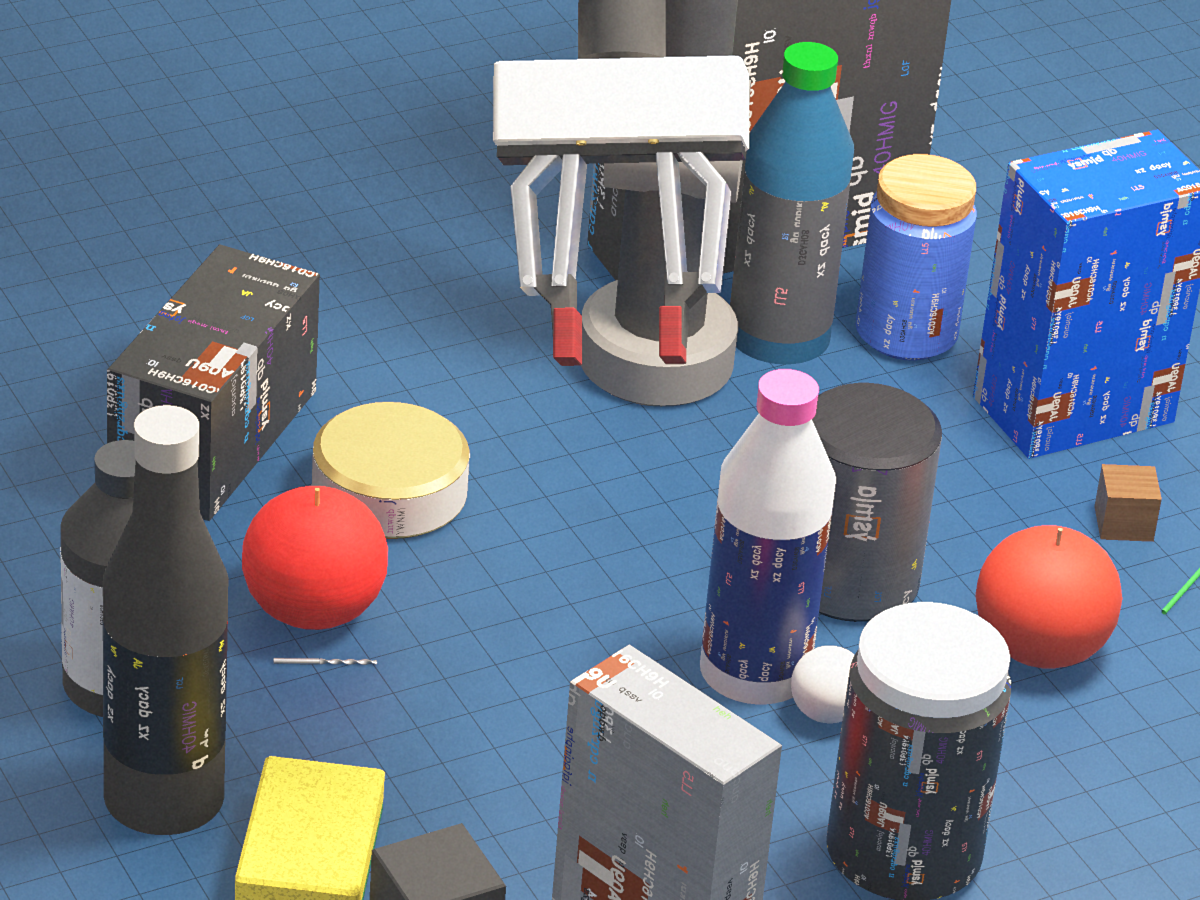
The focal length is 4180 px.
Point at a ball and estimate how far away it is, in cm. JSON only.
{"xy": [822, 683], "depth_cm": 213.7}
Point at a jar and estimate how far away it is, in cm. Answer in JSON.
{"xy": [919, 751], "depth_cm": 199.3}
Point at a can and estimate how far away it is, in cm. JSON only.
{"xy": [876, 496], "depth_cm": 217.4}
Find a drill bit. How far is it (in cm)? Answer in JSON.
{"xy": [320, 661], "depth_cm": 217.1}
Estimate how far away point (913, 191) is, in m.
2.37
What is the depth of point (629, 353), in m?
2.35
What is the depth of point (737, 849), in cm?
188.1
